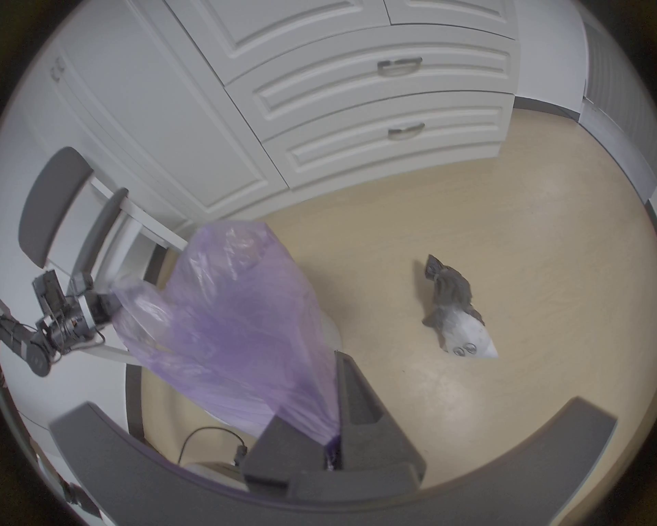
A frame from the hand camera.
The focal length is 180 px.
I want to know how far pixel column 471, row 350 is from the camera. In m, please.
~0.23 metres
Give an estimate of the distance between pixel column 432, row 143 and pixel column 481, row 171. In m, please.
~0.22 metres
Where along the depth axis is pixel column 408, row 374, counting from the camera? In m, please.
~0.31 metres
How far into the scene is pixel column 447, row 229, counting from the camera? In m, please.
~0.41 metres
what is distance between pixel column 458, row 235 and pixel column 408, row 374
In m, please.
~0.36 metres
I'm trying to figure out if pixel column 338, row 227 or pixel column 458, row 235 is closer to the camera. Which?
pixel column 458, row 235
distance camera pixel column 432, row 143
In m, please.
~0.44 metres
